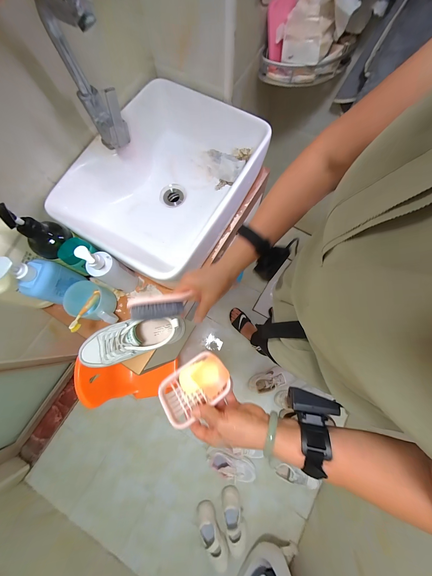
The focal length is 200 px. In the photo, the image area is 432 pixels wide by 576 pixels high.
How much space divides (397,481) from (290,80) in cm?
88.5

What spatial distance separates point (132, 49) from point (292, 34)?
1.352 feet

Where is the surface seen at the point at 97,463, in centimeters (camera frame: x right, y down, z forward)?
(-59.1, 87.7, 102.3)

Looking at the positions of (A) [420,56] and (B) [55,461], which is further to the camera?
(B) [55,461]

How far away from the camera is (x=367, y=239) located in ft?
0.62

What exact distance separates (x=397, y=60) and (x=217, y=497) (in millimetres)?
1745

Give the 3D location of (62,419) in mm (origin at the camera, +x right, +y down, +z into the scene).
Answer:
(-817, 698, 1090)

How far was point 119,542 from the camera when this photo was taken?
961mm

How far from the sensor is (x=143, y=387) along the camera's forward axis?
92.4cm

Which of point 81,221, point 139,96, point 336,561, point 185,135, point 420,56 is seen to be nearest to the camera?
point 420,56

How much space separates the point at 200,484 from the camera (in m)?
1.05

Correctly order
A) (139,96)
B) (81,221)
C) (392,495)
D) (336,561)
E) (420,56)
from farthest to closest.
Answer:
(336,561) > (139,96) > (81,221) > (392,495) > (420,56)

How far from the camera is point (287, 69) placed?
0.56 meters

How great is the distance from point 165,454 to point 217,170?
1342 mm

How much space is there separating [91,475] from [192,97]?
5.250 feet

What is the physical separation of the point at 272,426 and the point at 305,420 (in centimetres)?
5.0

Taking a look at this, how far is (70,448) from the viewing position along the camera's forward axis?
3.313 feet

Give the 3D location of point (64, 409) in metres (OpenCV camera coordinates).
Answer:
(-0.819, 0.657, 1.108)

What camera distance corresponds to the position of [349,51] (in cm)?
58.3

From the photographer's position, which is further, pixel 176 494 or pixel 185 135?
pixel 176 494

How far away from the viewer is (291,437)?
284mm

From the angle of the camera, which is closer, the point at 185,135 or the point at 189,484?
the point at 185,135

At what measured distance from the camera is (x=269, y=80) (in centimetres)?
59.4
